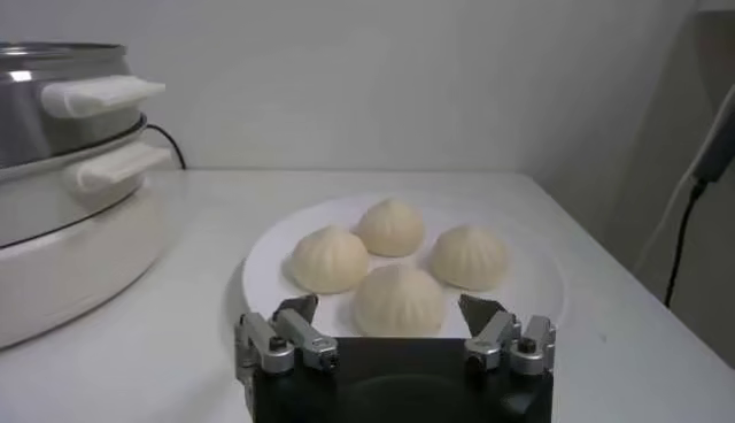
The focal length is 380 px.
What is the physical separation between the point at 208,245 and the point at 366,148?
12.85 inches

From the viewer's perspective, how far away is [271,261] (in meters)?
0.387

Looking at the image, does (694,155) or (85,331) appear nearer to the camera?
(85,331)

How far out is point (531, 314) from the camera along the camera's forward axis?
329 mm

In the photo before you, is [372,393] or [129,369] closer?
[372,393]

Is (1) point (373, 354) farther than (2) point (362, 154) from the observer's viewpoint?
No

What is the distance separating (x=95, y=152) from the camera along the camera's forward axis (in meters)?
0.311

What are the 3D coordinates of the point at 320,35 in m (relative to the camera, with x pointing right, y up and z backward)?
(-0.080, 0.281, -0.592)

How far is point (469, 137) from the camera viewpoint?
2.172ft

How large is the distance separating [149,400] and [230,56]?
520mm

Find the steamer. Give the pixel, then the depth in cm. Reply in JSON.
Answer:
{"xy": [57, 172], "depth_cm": 28.7}

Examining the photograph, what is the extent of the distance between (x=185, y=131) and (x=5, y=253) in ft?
1.396

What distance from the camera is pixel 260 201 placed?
571mm

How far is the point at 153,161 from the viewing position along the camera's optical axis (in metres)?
0.342

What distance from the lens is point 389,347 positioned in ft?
0.522

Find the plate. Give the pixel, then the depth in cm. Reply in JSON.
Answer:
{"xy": [267, 267], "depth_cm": 37.8}

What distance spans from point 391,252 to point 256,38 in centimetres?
41.9

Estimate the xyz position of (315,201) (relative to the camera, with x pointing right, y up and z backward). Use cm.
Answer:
(-8.6, 1.7, -57.4)

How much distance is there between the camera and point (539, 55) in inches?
23.56
